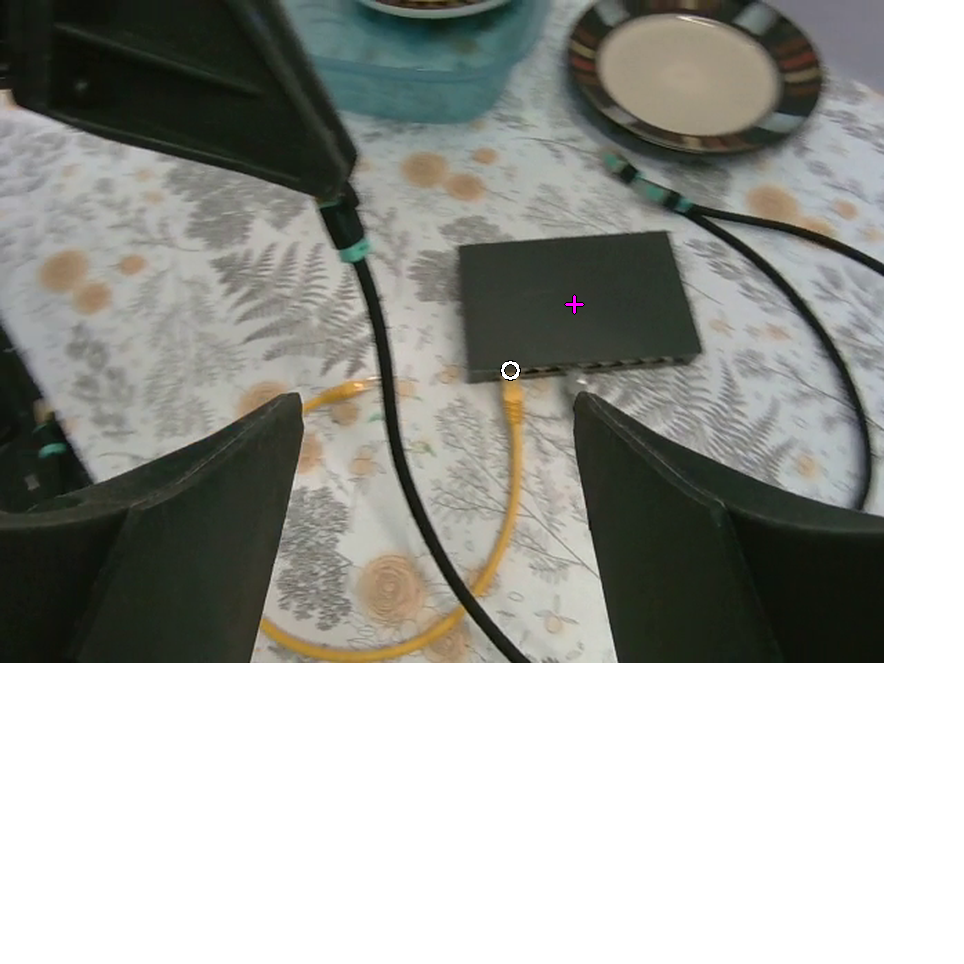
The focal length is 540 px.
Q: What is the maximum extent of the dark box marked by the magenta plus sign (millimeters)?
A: Roughly 157 millimetres.
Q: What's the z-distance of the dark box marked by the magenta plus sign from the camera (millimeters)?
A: Roughly 376 millimetres.
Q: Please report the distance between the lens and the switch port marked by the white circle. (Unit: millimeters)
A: Roughly 361 millimetres.
